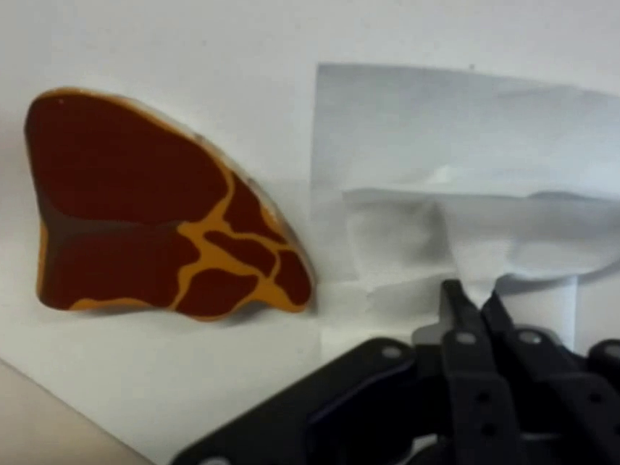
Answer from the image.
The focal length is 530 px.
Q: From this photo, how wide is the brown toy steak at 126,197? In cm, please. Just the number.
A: 7
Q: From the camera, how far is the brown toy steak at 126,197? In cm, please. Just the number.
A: 15
